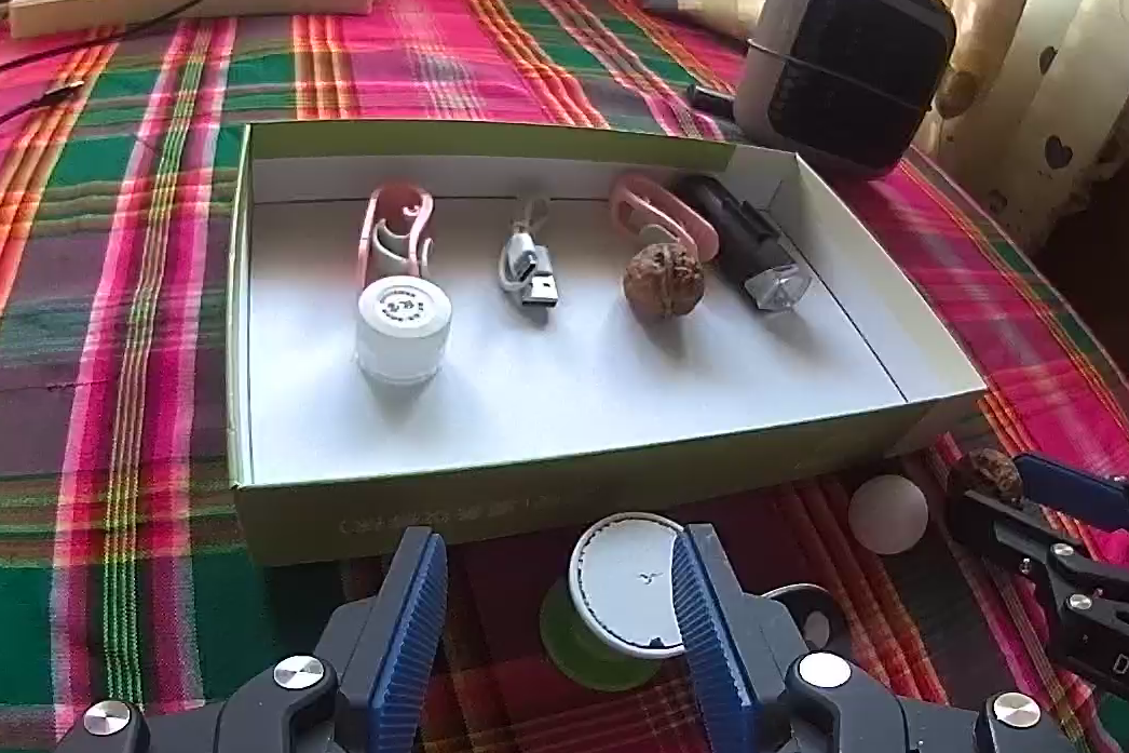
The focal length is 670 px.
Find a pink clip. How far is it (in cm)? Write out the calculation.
Location: (643, 206)
Edge pixels: (612, 188), (714, 256)
Size in the image = √((714 − 612)² + (256 − 188)²) = 123 px
True size ≈ 4.9 cm
Distance = focal length × true size / size in the image = 670 × 4.9 / 123 = 26.7 cm
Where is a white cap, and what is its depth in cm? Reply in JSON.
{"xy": [397, 344], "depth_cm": 17.5}
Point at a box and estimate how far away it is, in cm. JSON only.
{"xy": [577, 412], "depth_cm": 19.7}
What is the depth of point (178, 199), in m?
0.216
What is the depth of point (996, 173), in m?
0.807
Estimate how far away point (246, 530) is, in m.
0.125
